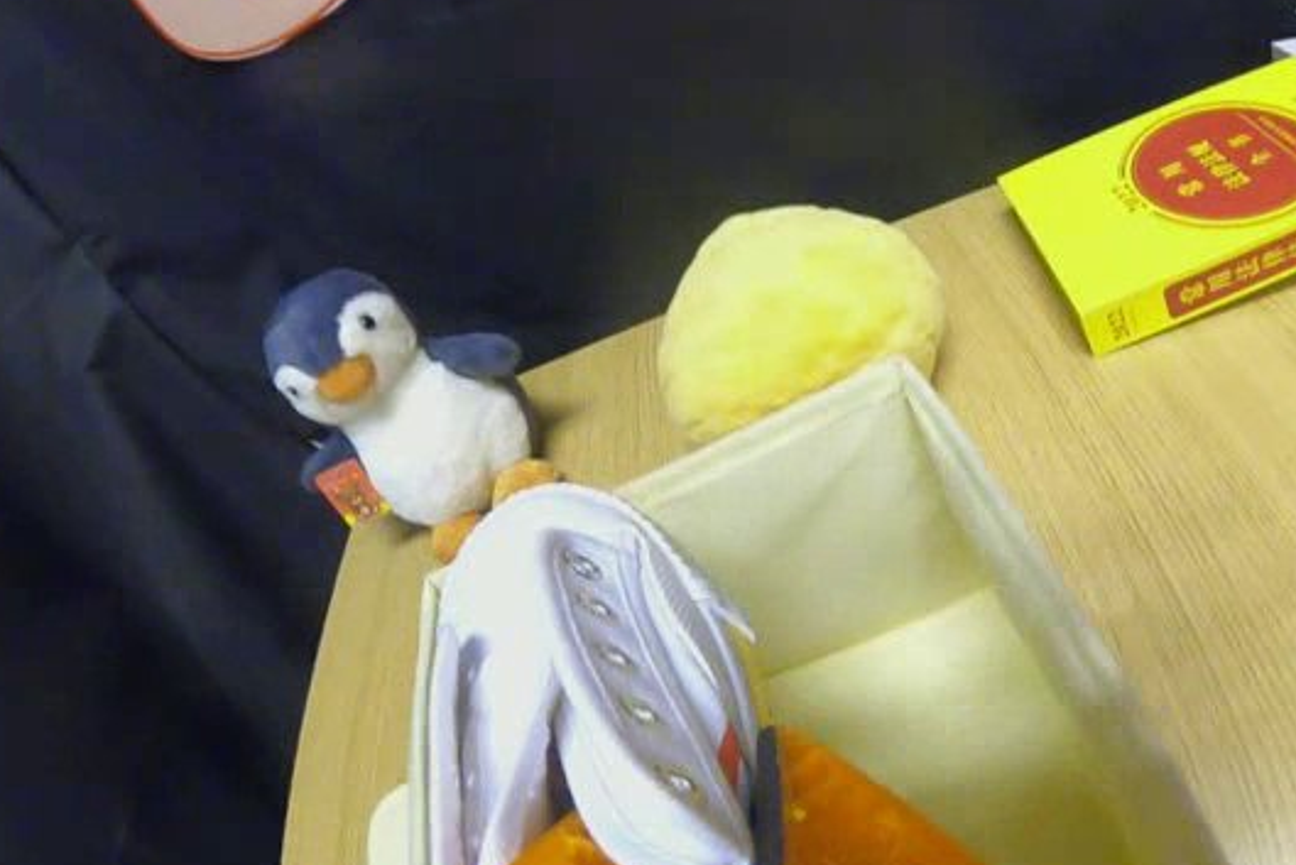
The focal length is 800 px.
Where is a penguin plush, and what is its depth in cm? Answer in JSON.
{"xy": [403, 412], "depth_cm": 49.2}
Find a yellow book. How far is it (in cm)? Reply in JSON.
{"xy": [1226, 197], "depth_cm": 39.3}
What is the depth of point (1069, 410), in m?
0.410
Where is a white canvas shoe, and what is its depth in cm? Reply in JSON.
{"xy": [599, 670], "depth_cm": 12.7}
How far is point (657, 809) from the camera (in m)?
0.103
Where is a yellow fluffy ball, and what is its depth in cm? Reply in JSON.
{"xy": [794, 312], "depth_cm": 39.9}
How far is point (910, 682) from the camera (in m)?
0.333
